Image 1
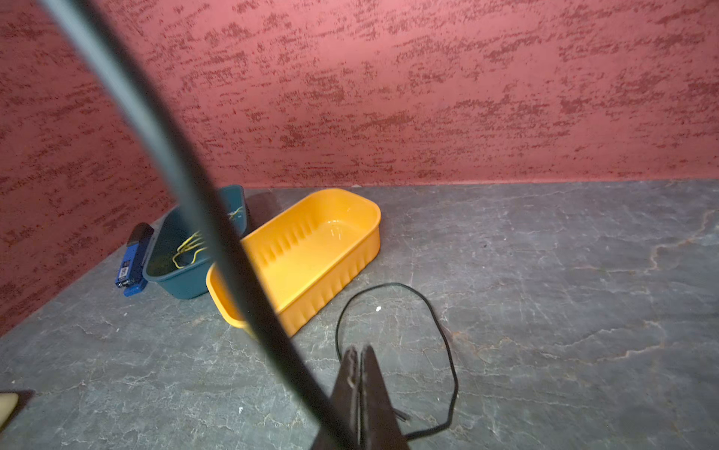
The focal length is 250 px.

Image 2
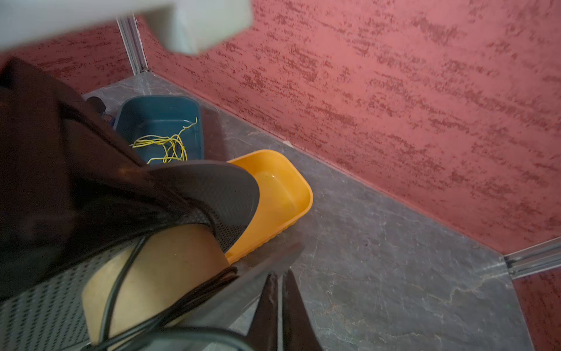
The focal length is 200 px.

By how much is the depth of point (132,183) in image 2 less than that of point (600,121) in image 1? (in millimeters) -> 310
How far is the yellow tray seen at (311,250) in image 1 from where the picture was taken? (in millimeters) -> 436
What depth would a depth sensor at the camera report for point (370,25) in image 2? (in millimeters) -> 345
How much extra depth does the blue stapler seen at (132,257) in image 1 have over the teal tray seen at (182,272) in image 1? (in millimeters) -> 101
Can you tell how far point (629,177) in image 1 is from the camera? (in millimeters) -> 423
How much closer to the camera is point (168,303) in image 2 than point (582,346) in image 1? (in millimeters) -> 137
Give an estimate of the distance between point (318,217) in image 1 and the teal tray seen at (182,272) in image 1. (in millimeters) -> 225
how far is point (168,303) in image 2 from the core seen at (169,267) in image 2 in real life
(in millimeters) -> 18
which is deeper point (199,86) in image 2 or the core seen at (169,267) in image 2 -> point (199,86) in image 2
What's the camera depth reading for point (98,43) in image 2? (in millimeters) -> 558
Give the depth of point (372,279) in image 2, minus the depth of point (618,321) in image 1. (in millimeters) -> 119
